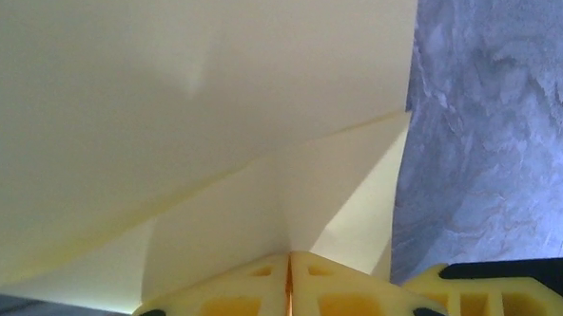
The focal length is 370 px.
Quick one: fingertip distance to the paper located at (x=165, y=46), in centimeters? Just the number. 6.2
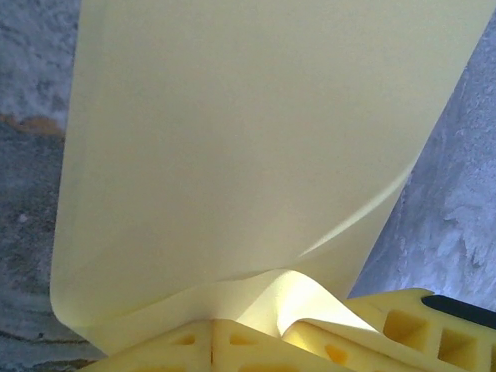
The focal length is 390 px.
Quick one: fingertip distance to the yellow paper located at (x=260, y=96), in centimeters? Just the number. 5.8
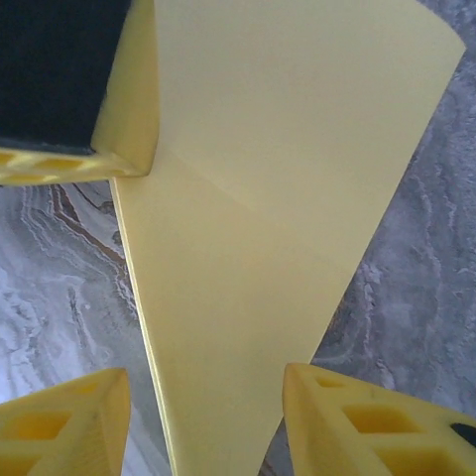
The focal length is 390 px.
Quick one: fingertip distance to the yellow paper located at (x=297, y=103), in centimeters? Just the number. 10.1
